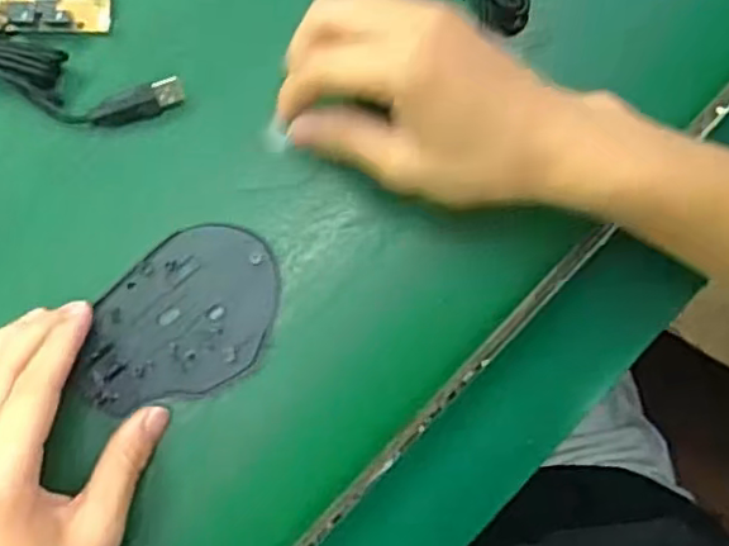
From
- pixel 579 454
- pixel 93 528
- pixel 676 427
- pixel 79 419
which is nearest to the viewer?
pixel 93 528

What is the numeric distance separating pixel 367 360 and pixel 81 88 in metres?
0.198

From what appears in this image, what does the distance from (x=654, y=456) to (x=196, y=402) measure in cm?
37.1

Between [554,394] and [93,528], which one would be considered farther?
[554,394]

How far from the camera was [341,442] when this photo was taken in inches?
15.59

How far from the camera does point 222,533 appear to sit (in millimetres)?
387

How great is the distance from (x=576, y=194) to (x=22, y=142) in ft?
0.879

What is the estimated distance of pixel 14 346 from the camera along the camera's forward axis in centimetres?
35.2

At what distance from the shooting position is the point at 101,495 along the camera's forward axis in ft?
1.126

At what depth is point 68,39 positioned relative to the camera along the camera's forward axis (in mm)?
392

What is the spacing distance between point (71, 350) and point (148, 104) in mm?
127

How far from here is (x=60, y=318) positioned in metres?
0.358

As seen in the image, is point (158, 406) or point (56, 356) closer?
point (56, 356)

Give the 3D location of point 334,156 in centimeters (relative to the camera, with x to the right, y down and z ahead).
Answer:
(-1.4, -5.4, 36.8)

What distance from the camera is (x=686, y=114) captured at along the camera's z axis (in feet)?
1.434

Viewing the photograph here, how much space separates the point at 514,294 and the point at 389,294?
0.211 ft

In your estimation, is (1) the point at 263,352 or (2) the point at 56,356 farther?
(1) the point at 263,352

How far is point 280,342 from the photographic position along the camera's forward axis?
395mm

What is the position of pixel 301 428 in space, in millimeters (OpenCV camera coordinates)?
(-31, 76, 394)

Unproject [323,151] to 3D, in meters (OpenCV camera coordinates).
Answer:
(-0.020, -0.057, 0.371)

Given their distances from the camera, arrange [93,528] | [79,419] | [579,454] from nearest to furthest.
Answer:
[93,528] < [79,419] < [579,454]

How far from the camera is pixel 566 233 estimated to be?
428 mm

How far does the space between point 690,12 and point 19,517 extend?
1.363ft
